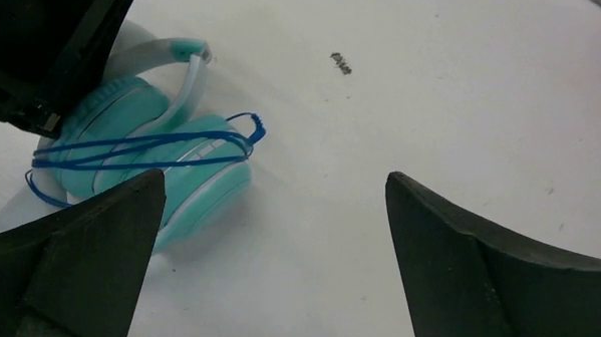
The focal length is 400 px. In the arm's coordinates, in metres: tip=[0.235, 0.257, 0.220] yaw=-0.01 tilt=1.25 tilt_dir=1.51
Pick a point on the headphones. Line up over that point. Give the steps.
Headphones: at (126, 129)
Where the gripper would land: (246, 239)
Offset right in the picture ≈ -0.081 m
Offset up in the picture ≈ 0.050 m
Picture right, in the arm's axes = (cos(yaw), sin(yaw)) = (cos(-0.01), sin(-0.01)) = (1.000, -0.010)
Picture up, in the arm's axes = (-sin(yaw), cos(yaw)) = (0.010, 1.000)
Move = offset right × picture right + offset up × picture up = -0.081 × (1.000, -0.010) + 0.050 × (0.010, 1.000) = (-0.081, 0.051) m
Goal = tip + move = (0.235, 0.257) + (-0.081, 0.051) = (0.154, 0.308) m
Length of the move = √((-0.081)² + 0.051²) = 0.096 m
Lined up to begin with (within 0.02 m)? 0.096 ≥ 0.02, so no
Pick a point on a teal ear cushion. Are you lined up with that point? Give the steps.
Teal ear cushion: at (124, 102)
Where the gripper would land: (246, 239)
Offset right in the picture ≈ -0.084 m
Offset up in the picture ≈ 0.067 m
Picture right, in the arm's axes = (cos(yaw), sin(yaw)) = (cos(-0.01), sin(-0.01)) = (1.000, -0.010)
Picture up, in the arm's axes = (-sin(yaw), cos(yaw)) = (0.010, 1.000)
Move = offset right × picture right + offset up × picture up = -0.084 × (1.000, -0.010) + 0.067 × (0.010, 1.000) = (-0.083, 0.068) m
Goal = tip + move = (0.235, 0.257) + (-0.083, 0.068) = (0.152, 0.325) m
Length of the move = √((-0.083)² + 0.068²) = 0.107 m
Lined up (within 0.02 m)? 0.107 ≥ 0.02, so no
